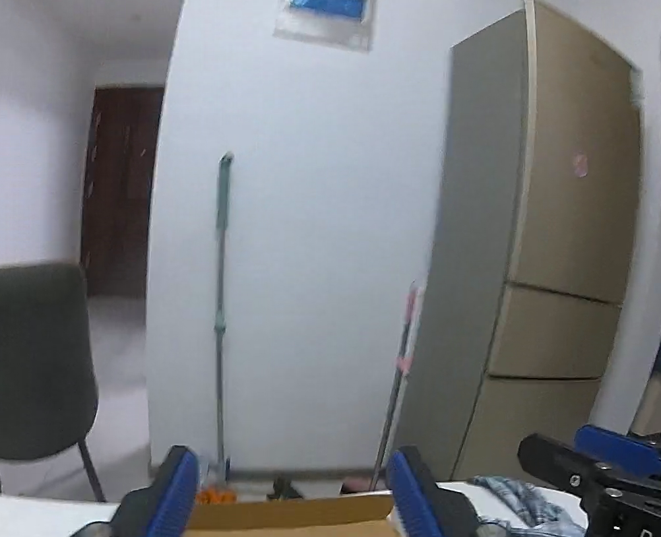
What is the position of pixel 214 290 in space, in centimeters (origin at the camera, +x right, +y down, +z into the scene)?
(-37.4, 6.5, 127.1)

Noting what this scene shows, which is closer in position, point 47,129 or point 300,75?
point 300,75

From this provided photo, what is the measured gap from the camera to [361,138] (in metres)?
1.31

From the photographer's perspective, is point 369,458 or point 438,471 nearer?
point 438,471

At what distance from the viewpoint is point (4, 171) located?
1.93 meters

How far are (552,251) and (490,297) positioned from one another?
216 mm

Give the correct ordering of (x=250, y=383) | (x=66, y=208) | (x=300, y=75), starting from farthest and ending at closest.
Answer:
(x=66, y=208)
(x=250, y=383)
(x=300, y=75)

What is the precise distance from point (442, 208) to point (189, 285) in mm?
883

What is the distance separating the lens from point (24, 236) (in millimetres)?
2318

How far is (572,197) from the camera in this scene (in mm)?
939

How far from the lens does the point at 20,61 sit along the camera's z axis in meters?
1.81

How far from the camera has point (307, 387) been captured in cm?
139.9

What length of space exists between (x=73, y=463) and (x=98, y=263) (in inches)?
105.83

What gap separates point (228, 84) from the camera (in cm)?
118.2

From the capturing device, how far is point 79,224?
11.215ft

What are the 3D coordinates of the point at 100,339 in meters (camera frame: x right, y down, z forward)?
(-1.724, 0.476, 2.667)

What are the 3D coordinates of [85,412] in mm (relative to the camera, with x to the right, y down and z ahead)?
(-670, 370, 909)

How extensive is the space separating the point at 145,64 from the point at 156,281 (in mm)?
3188

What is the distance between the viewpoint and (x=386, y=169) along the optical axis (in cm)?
134.2

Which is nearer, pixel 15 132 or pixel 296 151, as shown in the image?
pixel 296 151

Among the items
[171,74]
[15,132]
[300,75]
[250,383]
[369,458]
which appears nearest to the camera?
[171,74]

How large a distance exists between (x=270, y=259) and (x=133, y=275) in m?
2.86

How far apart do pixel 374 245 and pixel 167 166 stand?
2.363ft
